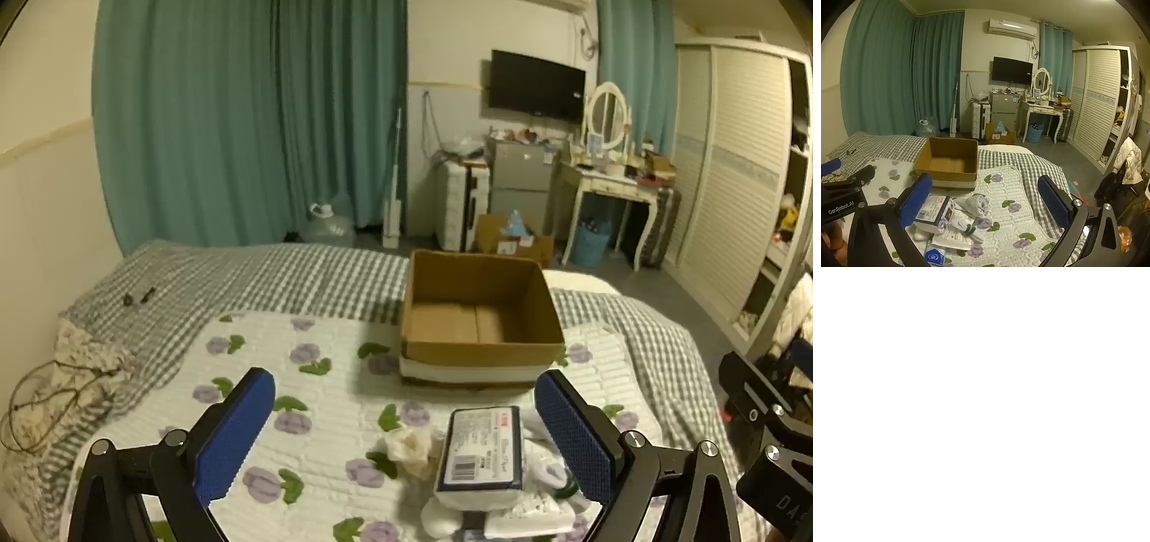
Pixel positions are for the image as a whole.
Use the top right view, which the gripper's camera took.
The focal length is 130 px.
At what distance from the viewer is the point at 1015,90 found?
7.144ft

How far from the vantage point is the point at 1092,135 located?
5.445 feet

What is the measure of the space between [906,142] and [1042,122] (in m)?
2.420

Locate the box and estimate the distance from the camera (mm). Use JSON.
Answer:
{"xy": [948, 160], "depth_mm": 563}

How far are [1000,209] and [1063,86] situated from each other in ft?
8.933

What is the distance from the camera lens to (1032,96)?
2.095 m

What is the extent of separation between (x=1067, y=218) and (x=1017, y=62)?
2.363 meters

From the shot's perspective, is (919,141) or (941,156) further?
(919,141)

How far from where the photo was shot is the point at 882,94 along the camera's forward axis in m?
1.141

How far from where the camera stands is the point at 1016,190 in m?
0.444

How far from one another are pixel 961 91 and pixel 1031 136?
1473 millimetres

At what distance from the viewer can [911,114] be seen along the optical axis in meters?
2.055

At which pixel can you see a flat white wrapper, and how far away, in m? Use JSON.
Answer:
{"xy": [952, 236], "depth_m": 0.241}

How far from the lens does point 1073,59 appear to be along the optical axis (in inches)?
71.91

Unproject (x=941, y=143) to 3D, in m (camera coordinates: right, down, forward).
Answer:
(-0.189, 0.024, 0.533)

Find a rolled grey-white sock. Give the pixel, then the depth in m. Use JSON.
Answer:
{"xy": [978, 203], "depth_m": 0.324}

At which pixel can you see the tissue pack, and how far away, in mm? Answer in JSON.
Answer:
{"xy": [934, 209], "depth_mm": 272}

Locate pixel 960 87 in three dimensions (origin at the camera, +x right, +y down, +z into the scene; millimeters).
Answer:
(-444, -884, 2108)

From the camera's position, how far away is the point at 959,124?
238.7 centimetres

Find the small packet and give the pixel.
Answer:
[934, 256]

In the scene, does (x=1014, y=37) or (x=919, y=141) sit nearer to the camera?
(x=919, y=141)

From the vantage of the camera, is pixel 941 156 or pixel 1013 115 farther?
pixel 1013 115
